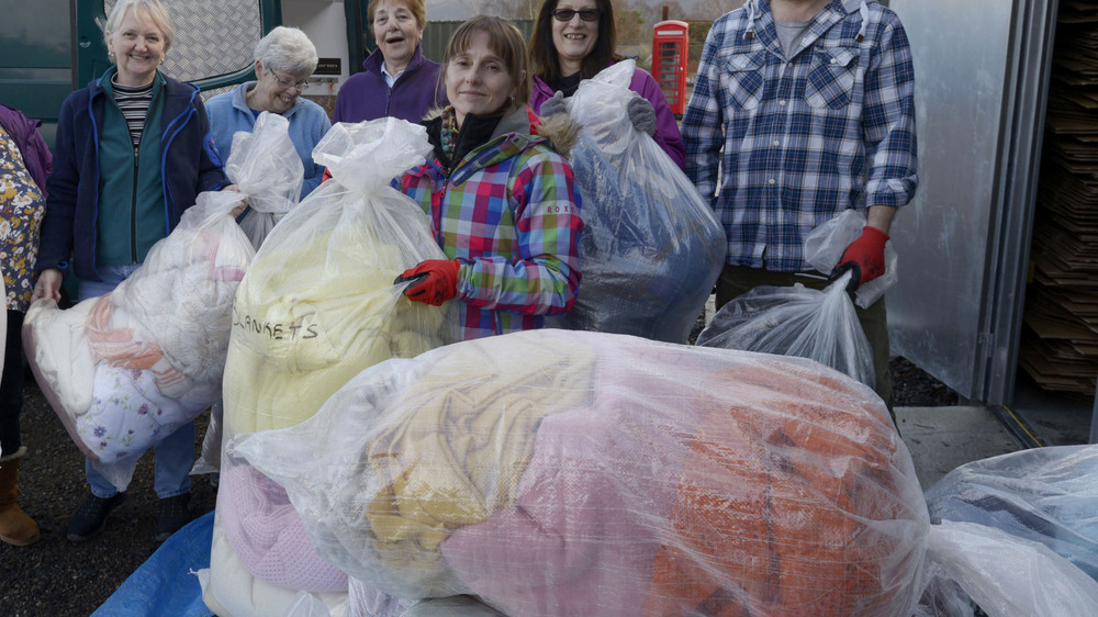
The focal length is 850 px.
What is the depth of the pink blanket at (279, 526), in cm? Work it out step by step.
Endpoints: (225, 461), (322, 592)
Actual span ≈ 33.6 cm
Span in the image = √((322 - 225)² + (592 - 461)²) = 163 px
Distance = focal length · actual span / span in the image = 850 · 33.6 / 163 = 175.2 cm
